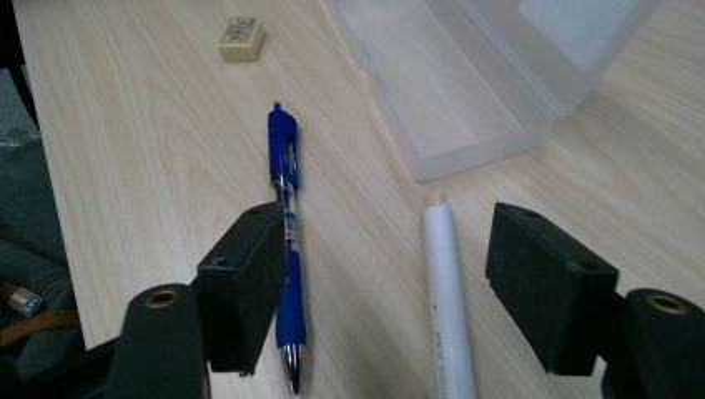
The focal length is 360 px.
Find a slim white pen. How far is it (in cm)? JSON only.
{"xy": [454, 378], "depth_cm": 12.5}
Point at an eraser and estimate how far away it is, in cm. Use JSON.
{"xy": [238, 47], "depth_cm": 23.1}
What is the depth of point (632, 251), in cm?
15.4
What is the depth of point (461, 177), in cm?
18.0
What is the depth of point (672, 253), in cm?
15.2
